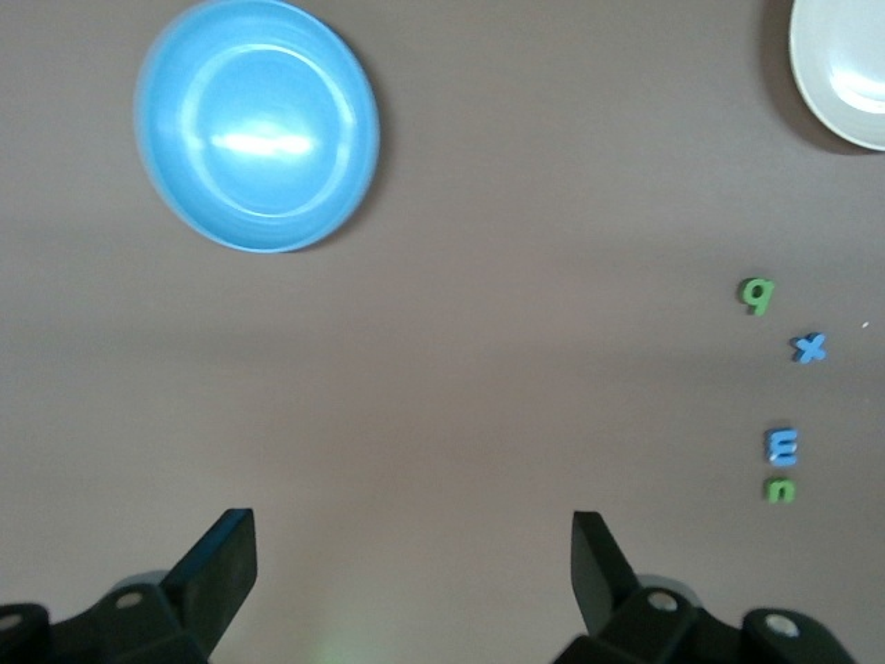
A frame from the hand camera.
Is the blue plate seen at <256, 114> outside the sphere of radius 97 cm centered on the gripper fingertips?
No
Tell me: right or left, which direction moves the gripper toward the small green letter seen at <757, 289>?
Right
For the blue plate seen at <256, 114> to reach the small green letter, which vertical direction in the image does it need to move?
Down
